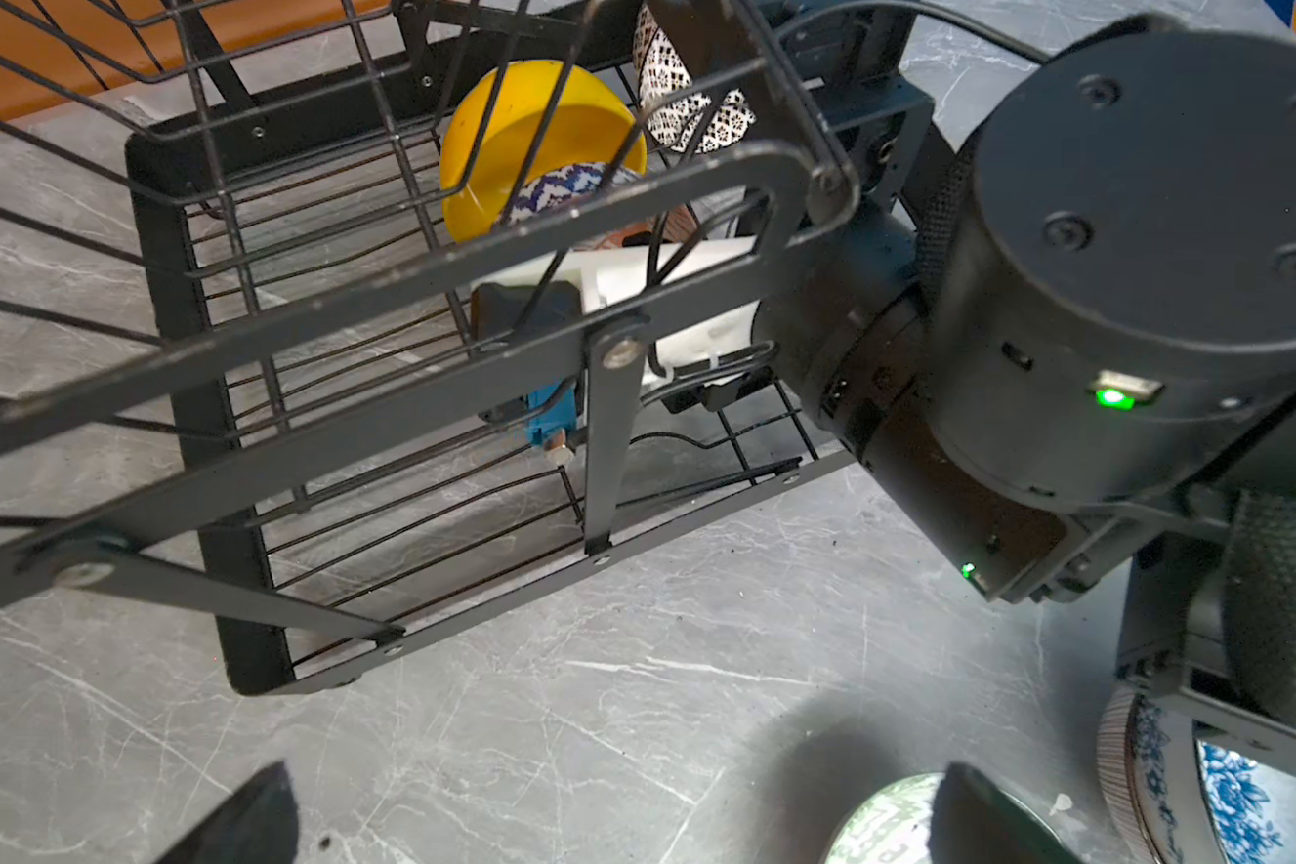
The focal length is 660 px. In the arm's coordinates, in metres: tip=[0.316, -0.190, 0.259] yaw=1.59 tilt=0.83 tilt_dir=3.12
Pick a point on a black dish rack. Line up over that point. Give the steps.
Black dish rack: at (378, 512)
Spot straight below the gripper: (588, 732)
Error right in the picture: about -0.114 m
Error up in the picture: about 0.102 m
Picture right, in the arm's axes = (cos(yaw), sin(yaw)) = (cos(1.59), sin(1.59)) = (-0.019, 1.000)
Picture up, in the arm's axes = (-sin(yaw), cos(yaw)) = (-1.000, -0.019)
Move = error right * picture right + error up * picture up = -0.114 * (-0.019, 1.000) + 0.102 * (-1.000, -0.019) = (-0.100, -0.116) m
New position = tip + move = (0.316, -0.190) + (-0.100, -0.116) = (0.216, -0.306) m
Distance to move = sqrt((-0.100)^2 + (-0.116)^2) = 0.153 m
Lined up before moving (within 0.02 m)? 0.153 >= 0.02, so no
